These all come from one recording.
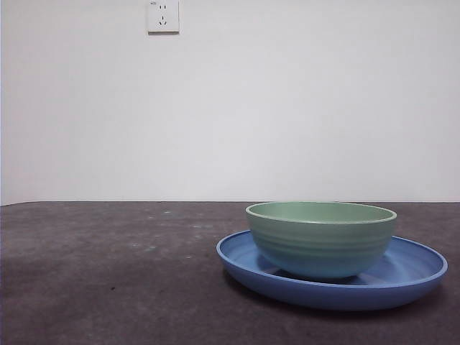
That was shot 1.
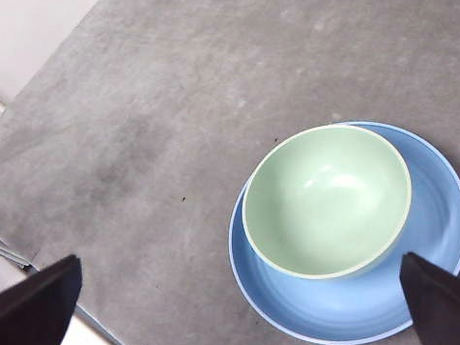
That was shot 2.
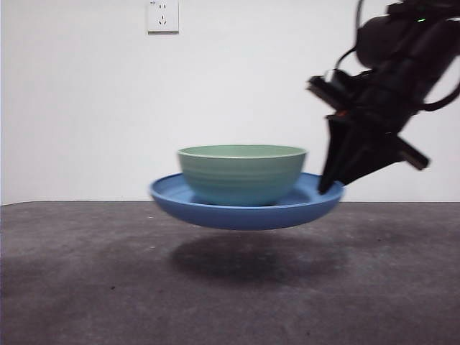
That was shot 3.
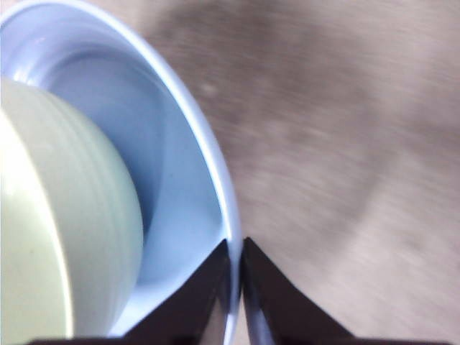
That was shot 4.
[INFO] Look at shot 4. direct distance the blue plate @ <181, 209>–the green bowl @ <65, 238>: 5.8 cm
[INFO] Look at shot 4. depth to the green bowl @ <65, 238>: 10.0 cm
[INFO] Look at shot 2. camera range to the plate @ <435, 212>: 34.8 cm
